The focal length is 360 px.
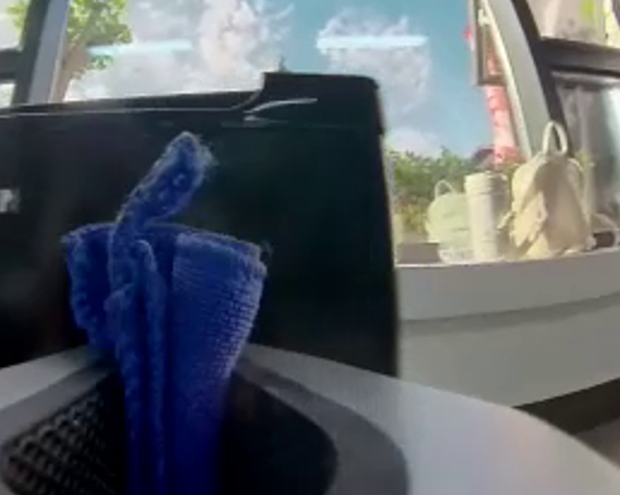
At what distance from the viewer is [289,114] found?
166 mm

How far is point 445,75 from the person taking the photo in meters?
1.298

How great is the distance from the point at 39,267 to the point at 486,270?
762 millimetres

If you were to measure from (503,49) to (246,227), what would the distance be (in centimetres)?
145.9

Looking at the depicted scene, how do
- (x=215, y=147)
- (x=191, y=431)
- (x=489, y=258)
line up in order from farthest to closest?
(x=489, y=258)
(x=215, y=147)
(x=191, y=431)

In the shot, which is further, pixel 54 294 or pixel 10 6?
pixel 10 6

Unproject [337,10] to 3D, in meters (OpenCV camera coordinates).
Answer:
(0.157, -0.860, 1.218)

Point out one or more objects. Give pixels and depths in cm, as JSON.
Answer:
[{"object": "cloth", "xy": [167, 313], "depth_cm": 8.6}]

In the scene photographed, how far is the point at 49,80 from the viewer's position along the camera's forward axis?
2.963ft

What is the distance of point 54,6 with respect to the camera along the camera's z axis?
0.860 metres

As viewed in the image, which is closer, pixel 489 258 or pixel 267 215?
pixel 267 215

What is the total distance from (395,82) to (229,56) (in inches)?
23.44

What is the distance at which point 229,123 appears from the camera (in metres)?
0.160

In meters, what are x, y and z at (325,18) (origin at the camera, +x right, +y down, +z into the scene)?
(0.107, -0.824, 1.205)

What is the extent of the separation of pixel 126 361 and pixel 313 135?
0.127 metres

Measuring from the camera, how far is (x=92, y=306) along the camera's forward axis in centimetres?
9.2

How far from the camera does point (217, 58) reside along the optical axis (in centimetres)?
110.5

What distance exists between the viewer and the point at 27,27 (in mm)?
826
